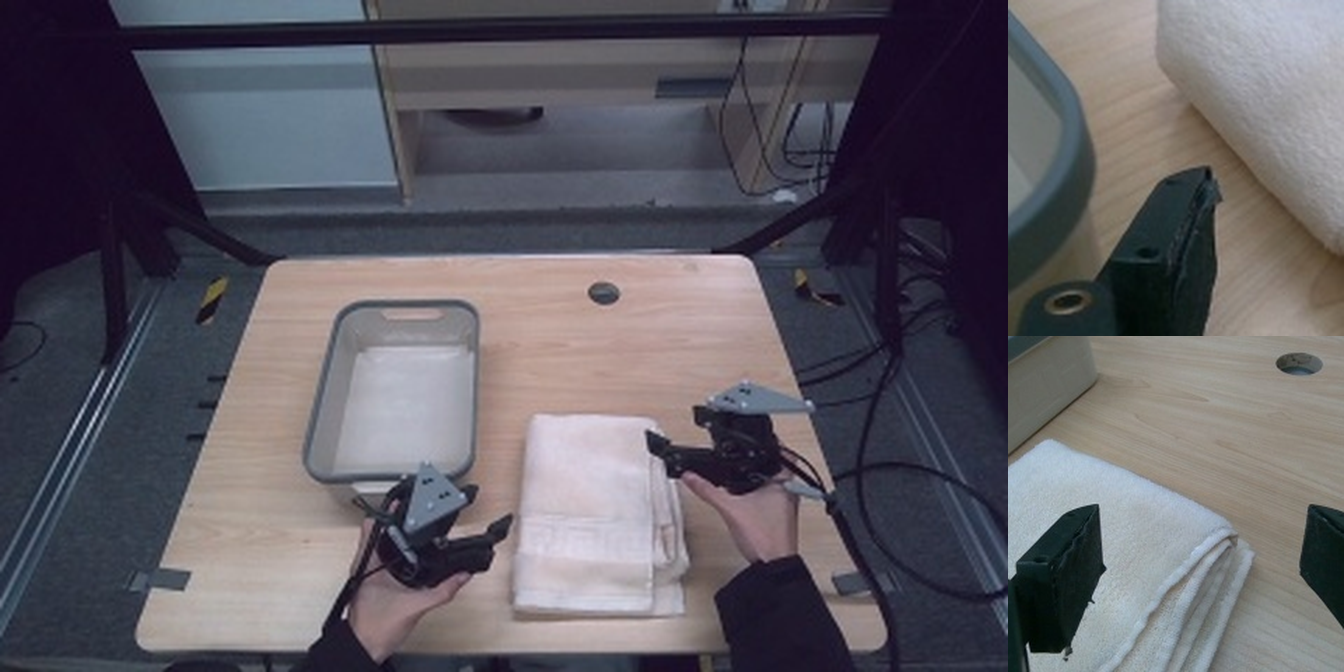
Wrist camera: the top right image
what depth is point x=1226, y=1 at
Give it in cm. 20.4 cm
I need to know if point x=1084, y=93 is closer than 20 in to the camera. yep
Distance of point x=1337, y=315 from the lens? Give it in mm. 179 mm
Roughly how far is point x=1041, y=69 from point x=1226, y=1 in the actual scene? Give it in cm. 9.5 cm
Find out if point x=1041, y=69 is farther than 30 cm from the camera nope
